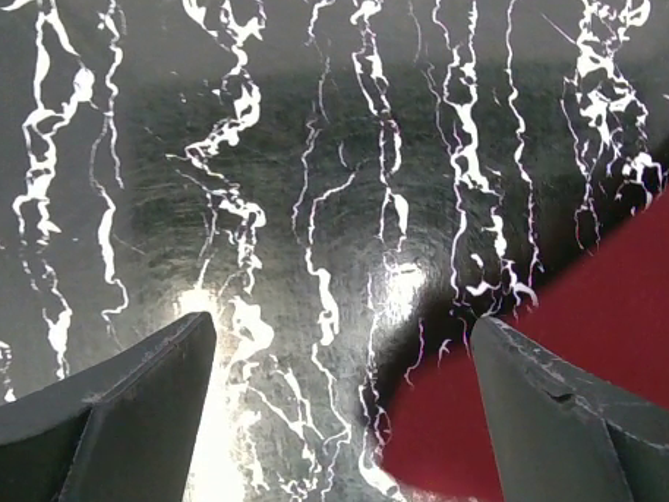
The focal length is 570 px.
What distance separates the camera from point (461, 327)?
402mm

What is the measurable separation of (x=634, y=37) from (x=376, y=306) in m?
0.27

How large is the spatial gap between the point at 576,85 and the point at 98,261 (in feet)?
1.15

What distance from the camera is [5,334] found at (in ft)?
1.23

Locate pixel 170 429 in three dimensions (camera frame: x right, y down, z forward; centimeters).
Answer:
(-3.4, 3.7, 11.8)

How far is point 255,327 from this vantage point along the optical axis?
1.278 feet

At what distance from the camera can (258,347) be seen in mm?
390

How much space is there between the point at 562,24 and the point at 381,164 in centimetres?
16.5

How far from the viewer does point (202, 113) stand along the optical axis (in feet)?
1.25

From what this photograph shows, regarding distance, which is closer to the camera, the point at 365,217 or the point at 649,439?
the point at 649,439

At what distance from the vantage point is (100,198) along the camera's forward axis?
14.86 inches

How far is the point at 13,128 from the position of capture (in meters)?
0.37

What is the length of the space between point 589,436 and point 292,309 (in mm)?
317

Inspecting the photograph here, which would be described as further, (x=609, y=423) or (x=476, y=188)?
(x=476, y=188)

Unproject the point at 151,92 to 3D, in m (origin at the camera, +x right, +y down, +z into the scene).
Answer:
(-0.120, -0.104, 0.378)

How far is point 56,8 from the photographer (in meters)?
0.37

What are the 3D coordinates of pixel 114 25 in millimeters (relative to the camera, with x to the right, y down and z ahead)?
(-143, -147, 374)

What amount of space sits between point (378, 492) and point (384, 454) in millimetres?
28

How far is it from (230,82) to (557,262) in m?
0.26

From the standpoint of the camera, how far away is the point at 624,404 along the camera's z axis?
8.8cm
